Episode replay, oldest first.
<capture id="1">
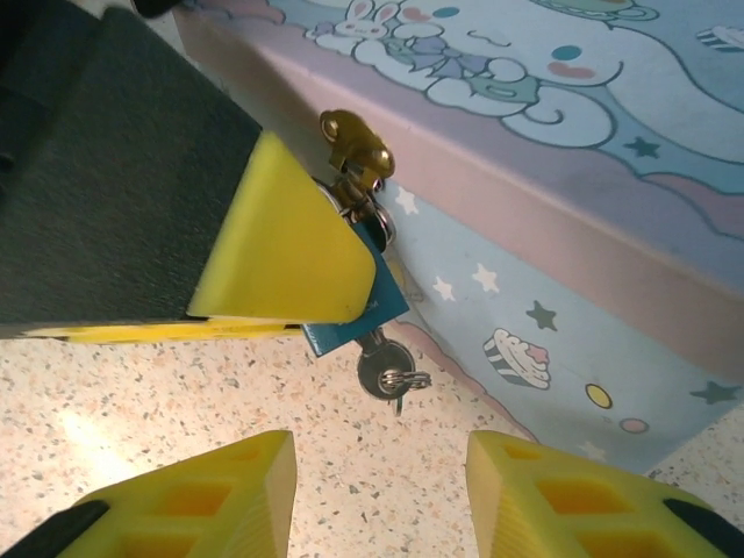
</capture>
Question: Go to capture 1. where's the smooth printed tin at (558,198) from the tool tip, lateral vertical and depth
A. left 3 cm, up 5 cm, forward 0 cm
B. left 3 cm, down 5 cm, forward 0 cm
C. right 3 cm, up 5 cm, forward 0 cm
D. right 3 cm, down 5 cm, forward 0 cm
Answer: C. right 3 cm, up 5 cm, forward 0 cm

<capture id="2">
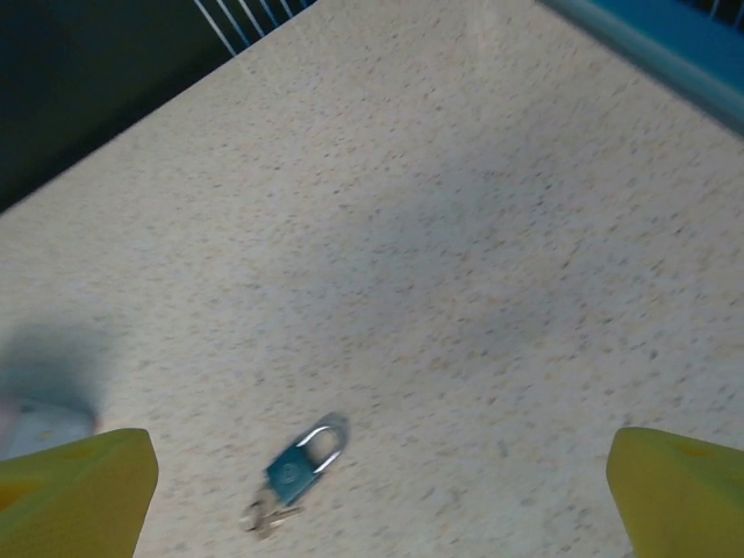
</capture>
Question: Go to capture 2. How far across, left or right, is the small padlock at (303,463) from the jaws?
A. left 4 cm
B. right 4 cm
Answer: A. left 4 cm

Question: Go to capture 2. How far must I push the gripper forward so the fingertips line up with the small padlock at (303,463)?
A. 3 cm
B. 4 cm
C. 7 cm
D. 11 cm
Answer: D. 11 cm

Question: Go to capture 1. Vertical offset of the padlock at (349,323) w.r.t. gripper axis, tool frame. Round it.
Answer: Up 2 cm

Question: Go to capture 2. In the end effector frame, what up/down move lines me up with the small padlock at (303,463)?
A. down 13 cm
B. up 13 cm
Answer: A. down 13 cm

